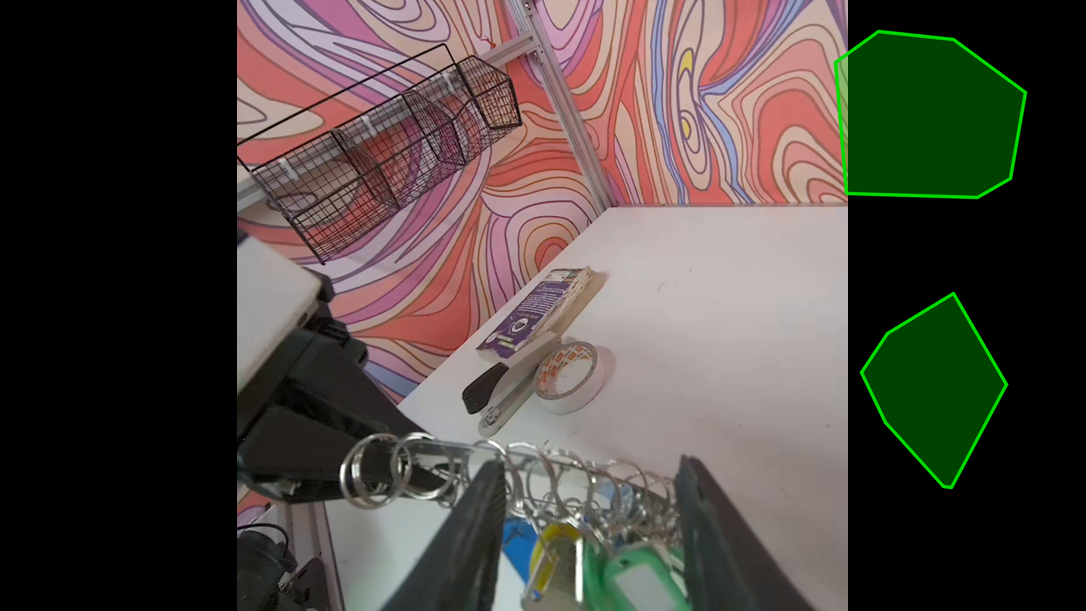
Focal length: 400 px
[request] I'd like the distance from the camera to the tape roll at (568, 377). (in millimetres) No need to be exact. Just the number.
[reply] 505
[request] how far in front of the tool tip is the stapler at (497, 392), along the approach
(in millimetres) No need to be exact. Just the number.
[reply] 315
